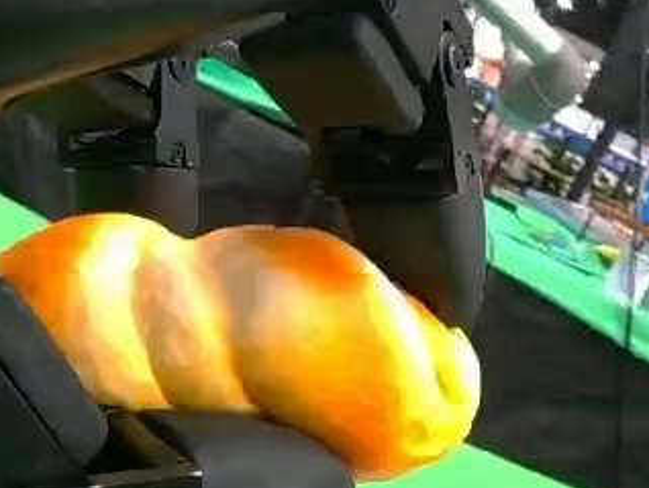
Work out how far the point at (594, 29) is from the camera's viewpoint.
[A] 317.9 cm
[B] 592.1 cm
[B] 592.1 cm
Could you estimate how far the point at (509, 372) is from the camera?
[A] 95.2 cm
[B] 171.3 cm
[A] 95.2 cm
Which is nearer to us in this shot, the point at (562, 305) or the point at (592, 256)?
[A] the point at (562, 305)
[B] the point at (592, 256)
[A] the point at (562, 305)
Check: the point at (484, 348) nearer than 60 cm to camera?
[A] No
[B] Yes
[A] No
